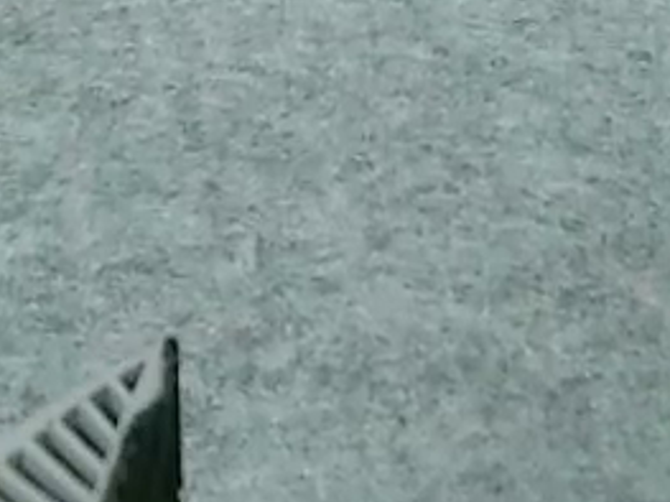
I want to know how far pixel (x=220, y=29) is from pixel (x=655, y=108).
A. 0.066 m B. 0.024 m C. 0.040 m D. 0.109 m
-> D
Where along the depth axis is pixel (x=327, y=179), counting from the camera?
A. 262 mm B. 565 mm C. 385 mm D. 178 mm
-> A
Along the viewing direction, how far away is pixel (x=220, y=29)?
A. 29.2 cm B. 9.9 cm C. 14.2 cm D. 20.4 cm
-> A
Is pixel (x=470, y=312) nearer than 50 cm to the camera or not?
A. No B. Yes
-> B
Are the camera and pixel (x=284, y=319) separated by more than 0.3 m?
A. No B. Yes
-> A
